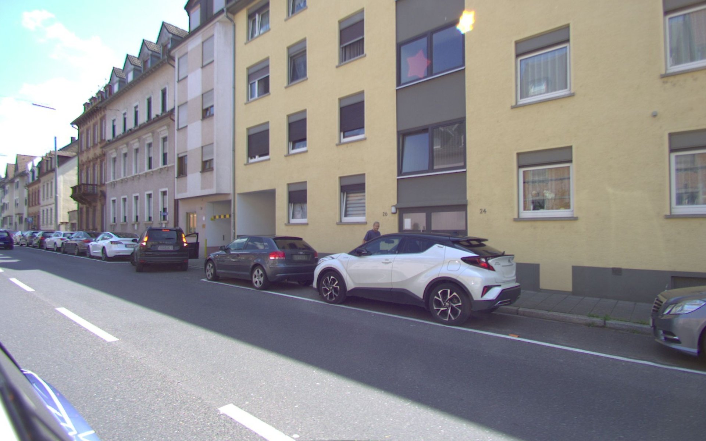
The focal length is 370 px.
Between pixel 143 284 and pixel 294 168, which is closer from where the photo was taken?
pixel 143 284

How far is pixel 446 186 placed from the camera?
34.1ft

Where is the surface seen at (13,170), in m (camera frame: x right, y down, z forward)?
(-60.92, -8.59, 66.96)

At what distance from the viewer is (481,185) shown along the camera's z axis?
9682 millimetres

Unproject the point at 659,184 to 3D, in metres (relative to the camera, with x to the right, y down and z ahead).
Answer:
(6.24, -0.67, 7.33)

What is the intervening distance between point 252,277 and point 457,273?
5594mm

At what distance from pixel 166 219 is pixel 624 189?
75.4ft

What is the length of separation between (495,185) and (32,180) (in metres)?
67.1

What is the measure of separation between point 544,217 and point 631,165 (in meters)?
1.94

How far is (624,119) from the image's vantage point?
772 cm

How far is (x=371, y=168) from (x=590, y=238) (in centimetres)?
640

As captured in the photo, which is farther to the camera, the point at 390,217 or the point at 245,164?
the point at 245,164

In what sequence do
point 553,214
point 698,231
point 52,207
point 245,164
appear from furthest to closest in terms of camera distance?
point 52,207
point 245,164
point 553,214
point 698,231

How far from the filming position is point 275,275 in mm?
9098

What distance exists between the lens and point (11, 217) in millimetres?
65278

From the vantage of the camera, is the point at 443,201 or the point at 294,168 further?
the point at 294,168

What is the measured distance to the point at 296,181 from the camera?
14549mm

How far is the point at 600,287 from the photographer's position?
7939mm

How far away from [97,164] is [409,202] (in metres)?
32.2

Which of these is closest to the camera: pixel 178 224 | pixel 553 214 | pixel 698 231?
pixel 698 231

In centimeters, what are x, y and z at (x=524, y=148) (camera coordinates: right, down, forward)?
(434, -169, 901)

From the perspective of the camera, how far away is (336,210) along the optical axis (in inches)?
516

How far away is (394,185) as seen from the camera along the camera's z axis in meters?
11.5
